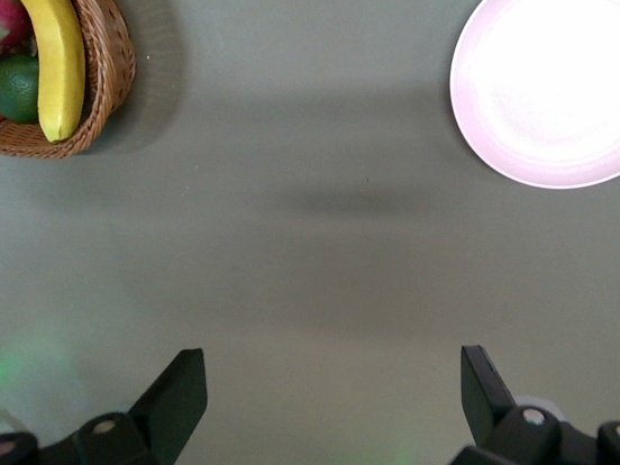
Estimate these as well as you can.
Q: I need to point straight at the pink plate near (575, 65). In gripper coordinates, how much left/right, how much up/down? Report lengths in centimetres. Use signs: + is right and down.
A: 20.0, -14.9
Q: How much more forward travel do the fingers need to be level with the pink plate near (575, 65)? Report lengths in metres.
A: 0.232
